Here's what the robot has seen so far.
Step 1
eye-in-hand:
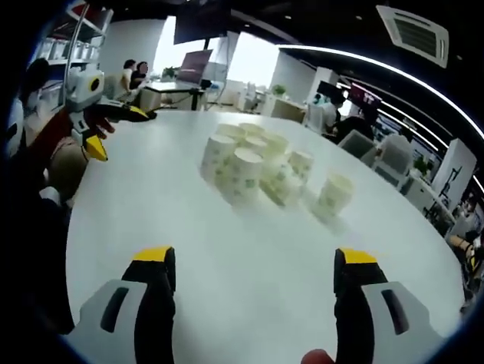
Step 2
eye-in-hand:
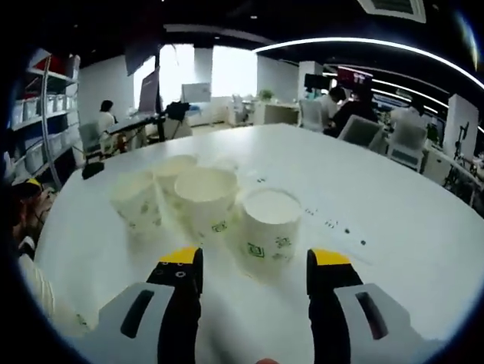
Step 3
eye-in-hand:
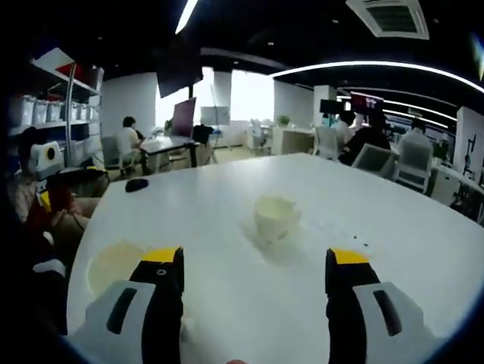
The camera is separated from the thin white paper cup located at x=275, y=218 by 265 millimeters.
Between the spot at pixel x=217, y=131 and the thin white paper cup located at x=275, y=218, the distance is 2257 millimeters.
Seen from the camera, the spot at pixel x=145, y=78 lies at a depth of 3341 millimeters.
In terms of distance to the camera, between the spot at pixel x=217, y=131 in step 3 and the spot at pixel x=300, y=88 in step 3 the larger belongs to the spot at pixel x=300, y=88 in step 3.
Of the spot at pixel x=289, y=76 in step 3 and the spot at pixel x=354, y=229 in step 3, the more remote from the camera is the spot at pixel x=289, y=76 in step 3.
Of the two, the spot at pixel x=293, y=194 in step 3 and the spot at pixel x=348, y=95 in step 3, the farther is the spot at pixel x=348, y=95 in step 3.
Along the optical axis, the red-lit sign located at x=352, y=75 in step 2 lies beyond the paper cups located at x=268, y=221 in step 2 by 1739 millimeters.
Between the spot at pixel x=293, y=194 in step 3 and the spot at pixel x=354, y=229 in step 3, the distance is 235 millimeters.
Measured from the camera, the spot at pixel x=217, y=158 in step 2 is 453 millimeters away.
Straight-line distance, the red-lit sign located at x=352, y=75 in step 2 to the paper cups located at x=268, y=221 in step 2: 3162 millimeters.
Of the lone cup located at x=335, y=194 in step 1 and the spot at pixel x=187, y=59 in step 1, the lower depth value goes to the lone cup located at x=335, y=194 in step 1.
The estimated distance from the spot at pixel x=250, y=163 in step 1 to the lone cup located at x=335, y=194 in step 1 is 191 millimeters.
